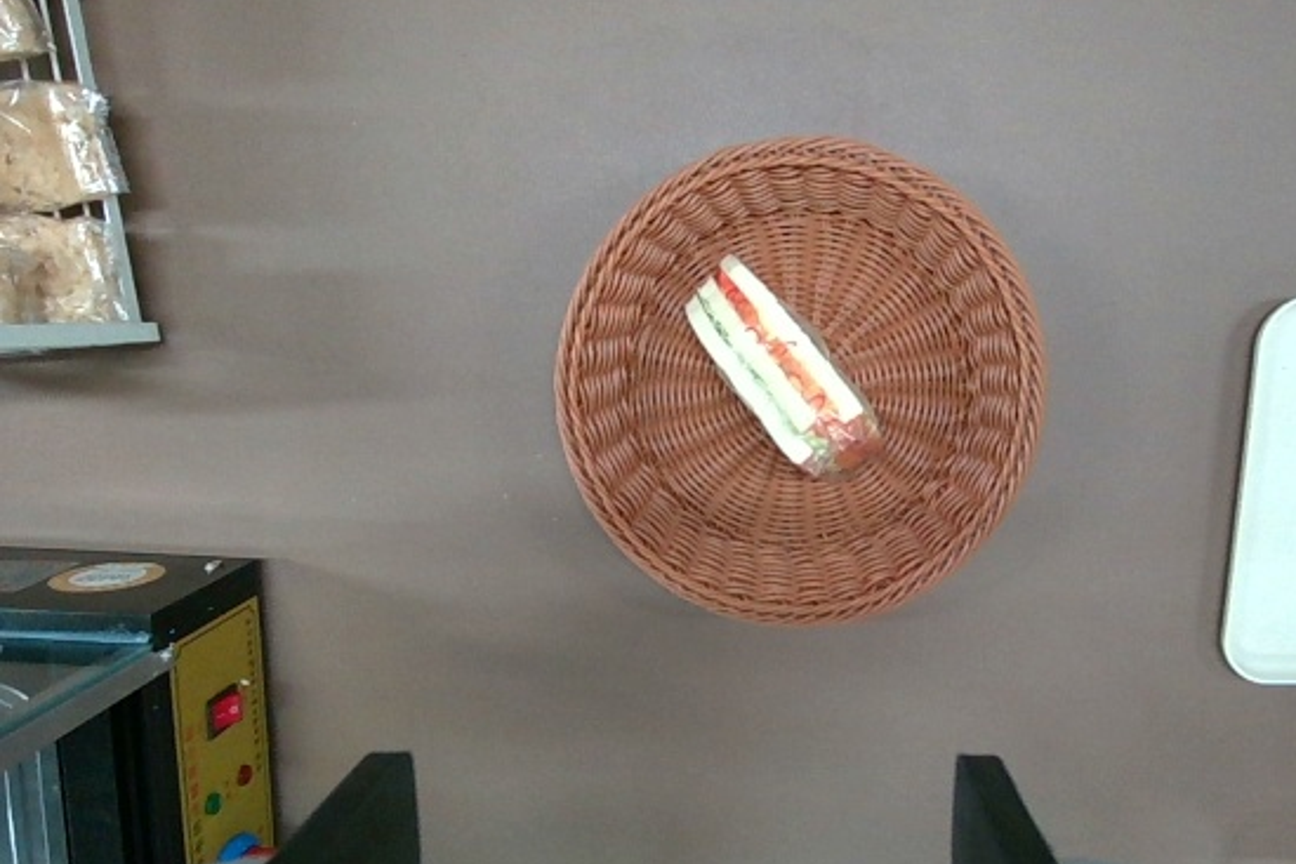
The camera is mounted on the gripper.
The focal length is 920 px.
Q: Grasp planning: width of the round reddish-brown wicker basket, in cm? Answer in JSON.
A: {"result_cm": 28.9}
